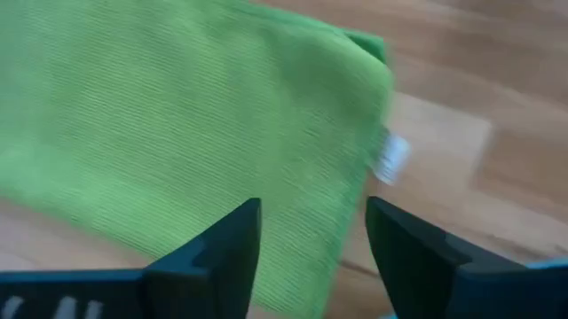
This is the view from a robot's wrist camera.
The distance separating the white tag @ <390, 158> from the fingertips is 5.5 centimeters.
